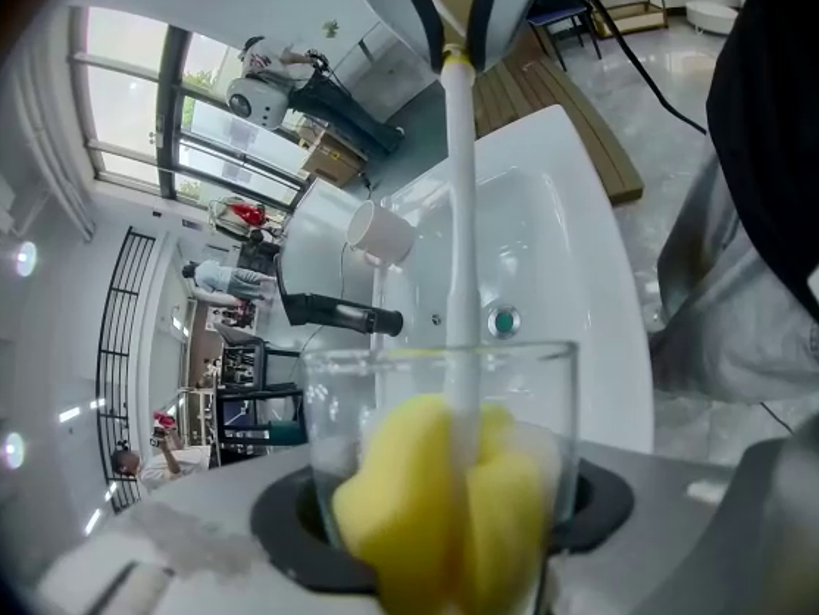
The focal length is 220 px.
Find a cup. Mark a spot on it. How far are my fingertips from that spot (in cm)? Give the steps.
Where the fingertips would meet: at (454, 421), depth ≈ 11.0 cm
Cup: at (380, 233), depth ≈ 33.3 cm
Ahead = object depth − fingertip depth = 33.3 − 11.0 = 22.3 cm
Right of the fingertips ≈ -10.1 cm
Down from the fingertips ≈ -19.1 cm
Total distance = √(ahead² + right² + down²) = √(22.3² + (-10.1)² + (-19.1)²) = 31.1 cm
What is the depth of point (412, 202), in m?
0.413
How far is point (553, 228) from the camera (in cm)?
26.7
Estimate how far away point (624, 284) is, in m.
0.207
